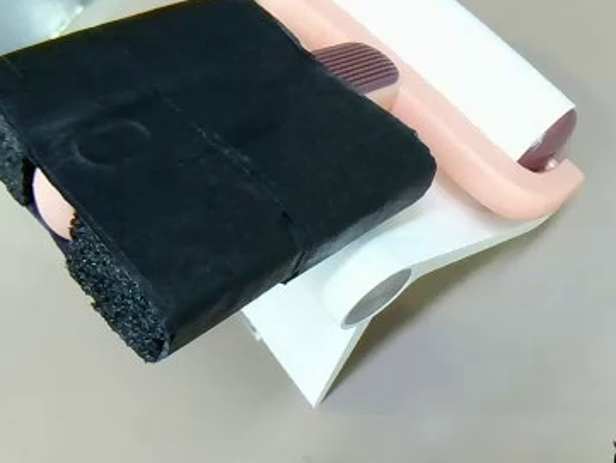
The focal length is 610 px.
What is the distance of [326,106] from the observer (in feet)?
0.49

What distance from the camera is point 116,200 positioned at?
11.3 cm

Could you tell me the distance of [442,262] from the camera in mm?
171

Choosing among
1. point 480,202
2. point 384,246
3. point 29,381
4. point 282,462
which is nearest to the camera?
point 384,246

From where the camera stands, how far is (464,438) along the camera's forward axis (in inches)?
8.73

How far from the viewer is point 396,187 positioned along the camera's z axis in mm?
144

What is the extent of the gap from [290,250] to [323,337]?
0.308 ft

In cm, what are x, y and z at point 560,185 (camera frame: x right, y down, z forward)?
(8.0, -1.6, 18.5)

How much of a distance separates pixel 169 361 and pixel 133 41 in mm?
161

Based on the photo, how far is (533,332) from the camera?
223mm

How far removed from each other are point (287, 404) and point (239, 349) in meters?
0.03

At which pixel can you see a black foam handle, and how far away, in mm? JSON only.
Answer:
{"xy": [191, 173], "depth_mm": 123}

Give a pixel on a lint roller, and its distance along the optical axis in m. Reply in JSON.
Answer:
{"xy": [442, 53], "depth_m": 0.192}

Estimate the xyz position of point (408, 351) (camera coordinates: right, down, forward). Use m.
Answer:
(0.039, 0.047, 0.236)

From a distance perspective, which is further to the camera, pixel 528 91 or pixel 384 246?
pixel 528 91

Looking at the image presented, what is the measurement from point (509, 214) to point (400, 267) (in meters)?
0.04

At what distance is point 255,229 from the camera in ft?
0.39

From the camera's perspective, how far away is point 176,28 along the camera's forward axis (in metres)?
0.15

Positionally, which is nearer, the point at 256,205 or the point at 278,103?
the point at 256,205
